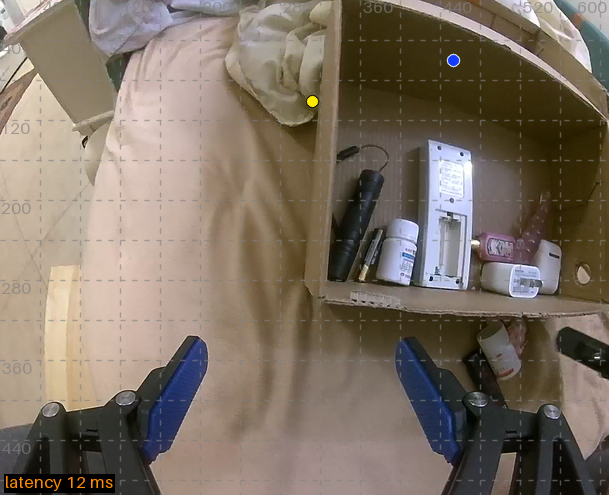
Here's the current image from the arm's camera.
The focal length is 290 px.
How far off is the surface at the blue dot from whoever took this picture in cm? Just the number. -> 16.3
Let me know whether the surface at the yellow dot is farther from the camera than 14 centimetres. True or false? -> True
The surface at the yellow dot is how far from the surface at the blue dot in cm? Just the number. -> 12.8
